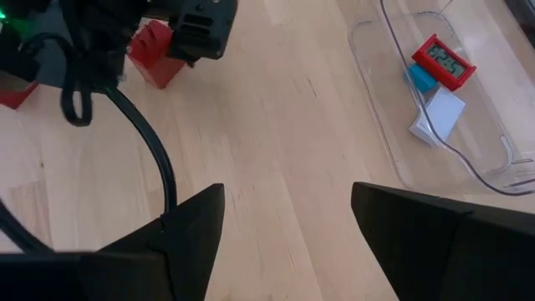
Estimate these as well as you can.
If the image were rotated by four quarter turns, would the red clock sit on the right or left?
1. right 2. left
Answer: 1. right
Suppose a caption reads 'the red block near (159, 67) appears on the right side of the red clock'. Is the caption in error?
1. no 2. yes
Answer: 2. yes
After giving the photo a quarter turn to the left, is the gripper above or below the blue block near (424, 80)?
1. above 2. below
Answer: 2. below
To make the centring error on the blue block near (424, 80) worse, should the camera be rotated right or left?
1. right 2. left
Answer: 2. left
